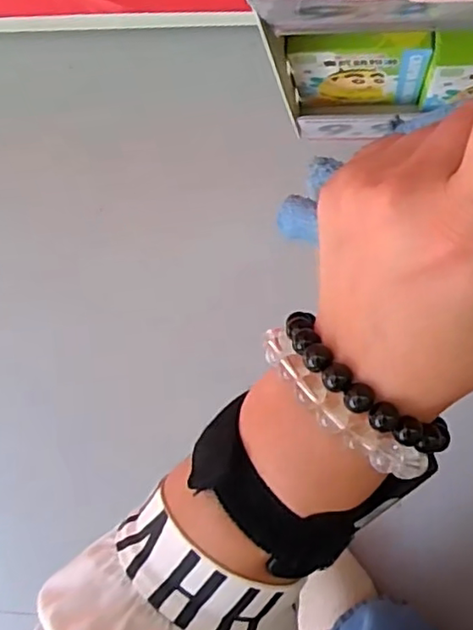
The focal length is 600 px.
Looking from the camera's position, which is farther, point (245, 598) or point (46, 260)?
point (46, 260)

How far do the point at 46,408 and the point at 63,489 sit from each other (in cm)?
12.3

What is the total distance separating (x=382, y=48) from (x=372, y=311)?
182 mm

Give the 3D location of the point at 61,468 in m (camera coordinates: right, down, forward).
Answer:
(-0.213, 0.189, 0.770)

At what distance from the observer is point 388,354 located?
0.605 feet

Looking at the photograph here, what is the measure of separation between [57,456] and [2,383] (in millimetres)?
149

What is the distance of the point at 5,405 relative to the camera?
2.170ft

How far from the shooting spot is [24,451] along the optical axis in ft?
2.316

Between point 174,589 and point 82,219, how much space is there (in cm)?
62.6

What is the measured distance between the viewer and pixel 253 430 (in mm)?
214

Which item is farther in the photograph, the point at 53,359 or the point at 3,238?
the point at 53,359

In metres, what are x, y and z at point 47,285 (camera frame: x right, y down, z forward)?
(-0.218, -0.036, 0.729)

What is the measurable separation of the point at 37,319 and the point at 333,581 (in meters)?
0.430

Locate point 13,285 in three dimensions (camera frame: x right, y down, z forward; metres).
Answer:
(-0.238, -0.033, 0.677)

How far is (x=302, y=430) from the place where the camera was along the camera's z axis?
0.202 meters

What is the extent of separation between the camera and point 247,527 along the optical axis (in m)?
0.213

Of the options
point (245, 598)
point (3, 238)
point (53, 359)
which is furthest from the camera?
point (53, 359)

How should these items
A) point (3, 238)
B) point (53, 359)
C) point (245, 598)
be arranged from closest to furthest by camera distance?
point (245, 598), point (3, 238), point (53, 359)

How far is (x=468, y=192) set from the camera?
148mm

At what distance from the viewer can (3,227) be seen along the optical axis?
0.665 meters

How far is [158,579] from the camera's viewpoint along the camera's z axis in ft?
0.741

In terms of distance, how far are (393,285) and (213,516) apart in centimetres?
10.7
